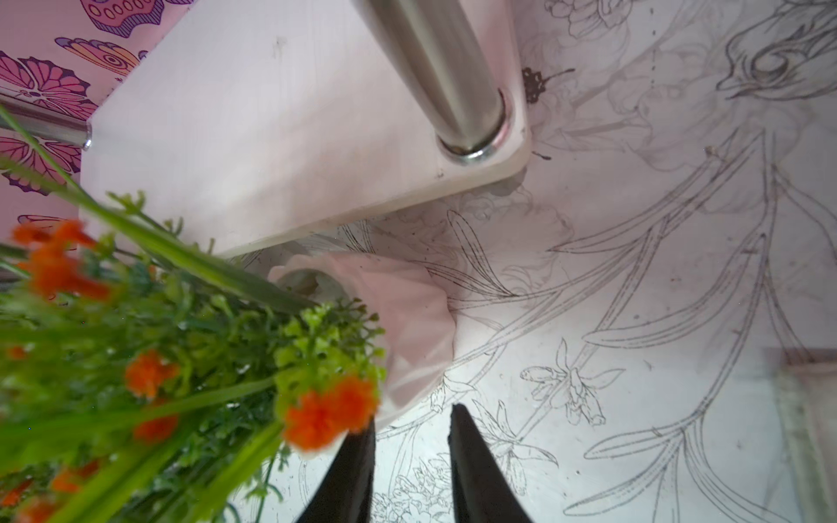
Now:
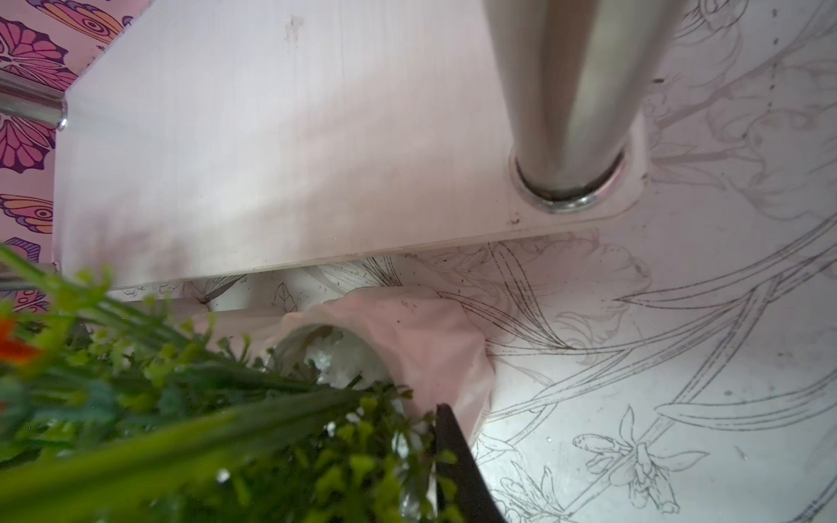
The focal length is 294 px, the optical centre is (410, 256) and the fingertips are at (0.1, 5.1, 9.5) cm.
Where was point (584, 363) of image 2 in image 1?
[526, 307]
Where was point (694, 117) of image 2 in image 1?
[599, 96]
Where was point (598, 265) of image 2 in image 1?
[533, 223]
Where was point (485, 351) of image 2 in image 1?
[447, 306]
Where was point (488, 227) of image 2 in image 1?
[422, 183]
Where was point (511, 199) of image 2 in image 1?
[437, 159]
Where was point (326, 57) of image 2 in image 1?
[303, 67]
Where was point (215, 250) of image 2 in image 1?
[218, 233]
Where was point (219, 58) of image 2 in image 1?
[220, 76]
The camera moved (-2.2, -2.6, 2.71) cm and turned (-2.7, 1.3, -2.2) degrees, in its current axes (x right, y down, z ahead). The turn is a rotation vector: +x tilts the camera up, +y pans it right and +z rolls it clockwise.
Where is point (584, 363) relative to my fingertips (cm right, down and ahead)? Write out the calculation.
Match in image 1: (526, 307)
Lens distortion: small
Without the rotation = (526, 307) rotated by (2.7, -1.3, 2.2) degrees = (516, 297)
Shift in x = 516 − 584 = -68 px
Pixels from centre = 516 − 410 = 106 px
Depth = (focal length × move right − pixels from centre × move ahead) / shift = (294 × (-2.2) − 106 × 2.71) / (-68) = (-646.8 − 287.26) / (-68) = -934.06 / (-68) = 13.7 cm
Right of the camera ≈ 8.1 cm
Down from the camera ≈ 4.6 cm
From the fingertips = (right, down, depth) − fingertips = (8.1, 4.6, 13.7) − (0.1, 5.1, 9.5) = (8.0, -0.5, 4.2) cm
Would the fingertips close on that exact spot? no
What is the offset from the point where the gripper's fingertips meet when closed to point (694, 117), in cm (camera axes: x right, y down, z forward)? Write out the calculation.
Match in image 1: (599, 96)
Lens distortion: small
Without the rotation = (599, 96) rotated by (2.7, -1.3, 2.2) degrees = (601, 88)
Shift in x = 601 − 694 = -93 px
Pixels from centre = 601 − 410 = 191 px
Depth = (focal length × move right − pixels from centre × move ahead) / shift = (294 × (-2.2) − 191 × 2.71) / (-93) = (-646.8 − 517.61) / (-93) = -1164.41 / (-93) = 12.5 cm
Right of the camera ≈ 12.1 cm
Down from the camera ≈ -5.5 cm
From the fingertips = (right, down, depth) − fingertips = (12.1, -5.5, 12.5) − (0.1, 5.1, 9.5) = (12.0, -10.6, 3.0) cm
Would the fingertips close on that exact spot? no
